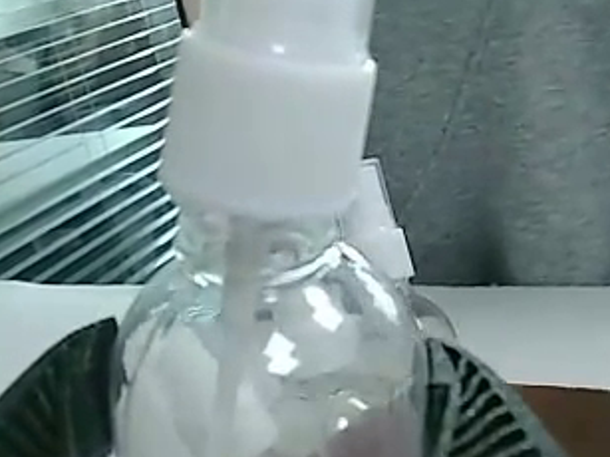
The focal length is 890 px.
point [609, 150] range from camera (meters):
0.49
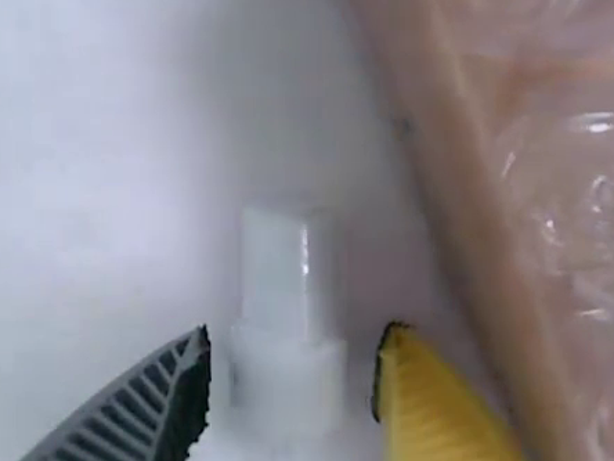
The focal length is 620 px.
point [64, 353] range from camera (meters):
0.13
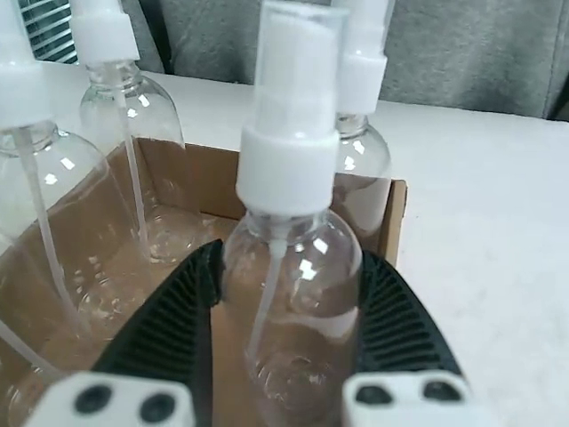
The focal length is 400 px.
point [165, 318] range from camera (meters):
0.10
